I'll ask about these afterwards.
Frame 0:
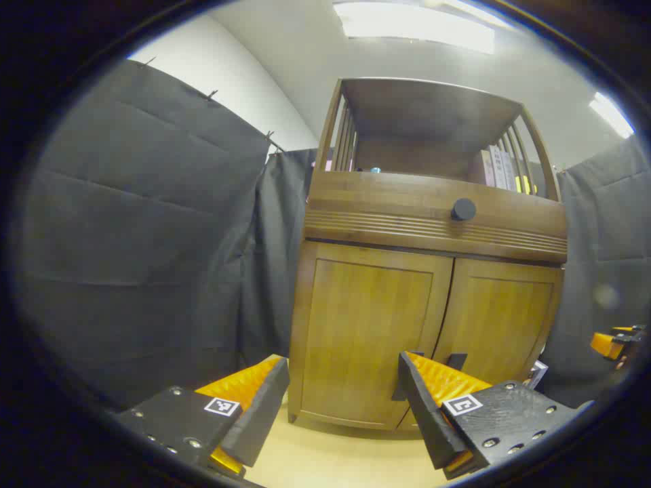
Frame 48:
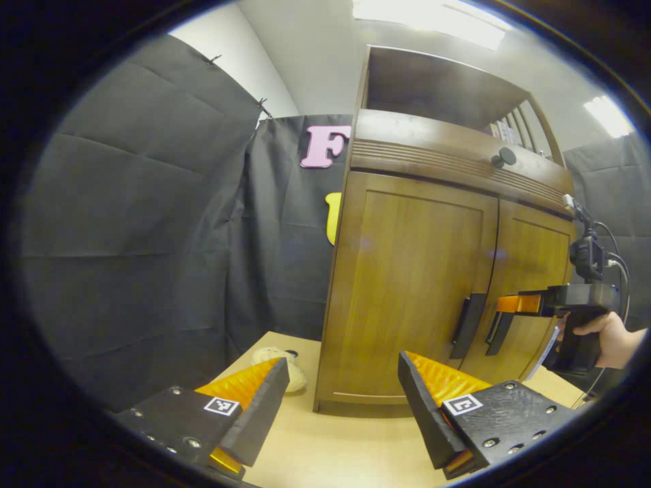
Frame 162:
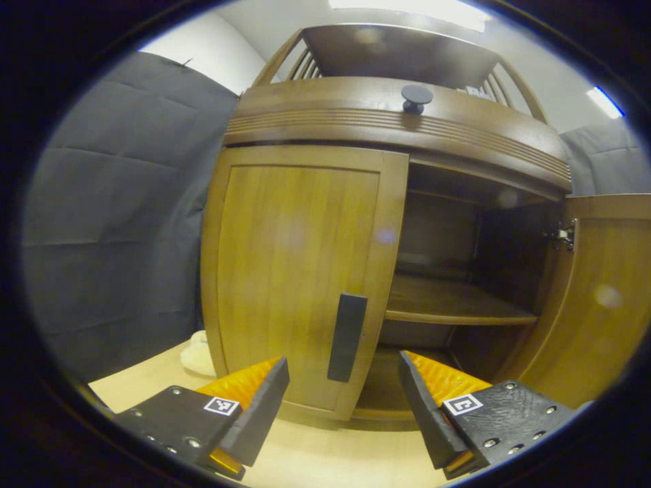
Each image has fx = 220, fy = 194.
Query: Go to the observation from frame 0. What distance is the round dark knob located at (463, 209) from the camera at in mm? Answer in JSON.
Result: {"result_mm": 319}
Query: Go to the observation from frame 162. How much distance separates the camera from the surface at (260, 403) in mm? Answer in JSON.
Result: {"result_mm": 72}
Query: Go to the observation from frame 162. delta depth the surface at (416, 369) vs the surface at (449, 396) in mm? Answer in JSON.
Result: {"result_mm": 33}
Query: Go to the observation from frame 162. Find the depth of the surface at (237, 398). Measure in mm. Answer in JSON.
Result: {"result_mm": 72}
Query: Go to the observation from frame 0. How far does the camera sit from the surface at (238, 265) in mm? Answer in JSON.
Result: {"result_mm": 1177}
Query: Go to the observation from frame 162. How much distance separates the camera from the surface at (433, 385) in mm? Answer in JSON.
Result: {"result_mm": 77}
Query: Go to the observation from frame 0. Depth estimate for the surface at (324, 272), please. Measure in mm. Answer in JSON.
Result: {"result_mm": 399}
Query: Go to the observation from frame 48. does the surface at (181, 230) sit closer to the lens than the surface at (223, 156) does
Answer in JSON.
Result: {"result": true}
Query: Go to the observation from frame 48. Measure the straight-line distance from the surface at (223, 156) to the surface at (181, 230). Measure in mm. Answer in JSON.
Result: {"result_mm": 481}
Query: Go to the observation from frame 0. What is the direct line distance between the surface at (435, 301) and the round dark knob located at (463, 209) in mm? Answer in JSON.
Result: {"result_mm": 197}
